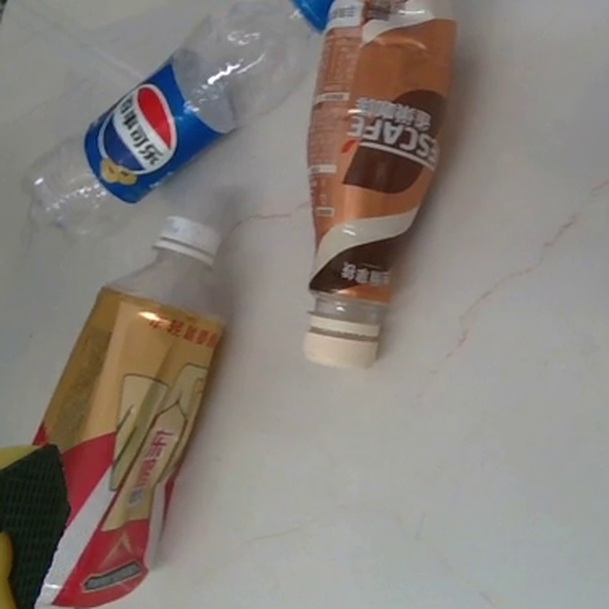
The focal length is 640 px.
**Question:** Say left or right: where is the gripper relative to the white cap at (184, 236) in the picture?
**Answer:** Right.

**Question:** is the robot's hand on the left or right of the blue label in this shot?
**Answer:** Right.

**Question:** To get to the white cap at (184, 236), does the blue label need to travel up or down in the frame?
**Answer:** Down.

**Question:** would the gripper's fingertips end up beyond the white cap at (184, 236) after going 20 inches forward?
**Answer:** Yes.

